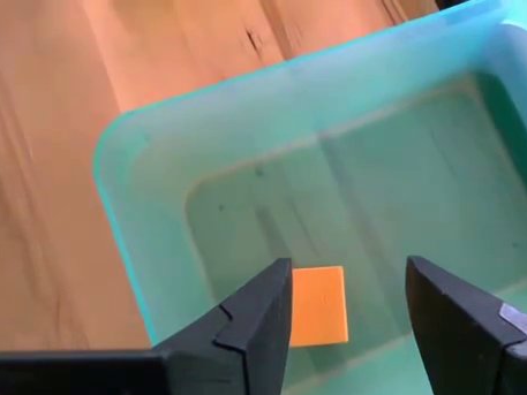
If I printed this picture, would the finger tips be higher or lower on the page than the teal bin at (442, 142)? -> Lower
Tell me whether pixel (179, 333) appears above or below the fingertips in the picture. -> Below
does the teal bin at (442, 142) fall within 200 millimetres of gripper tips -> Yes
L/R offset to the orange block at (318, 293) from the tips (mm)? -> Left 10 millimetres
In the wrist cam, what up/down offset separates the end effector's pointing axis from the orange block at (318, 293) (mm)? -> Down 29 millimetres
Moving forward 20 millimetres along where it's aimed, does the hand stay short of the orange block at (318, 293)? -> Yes
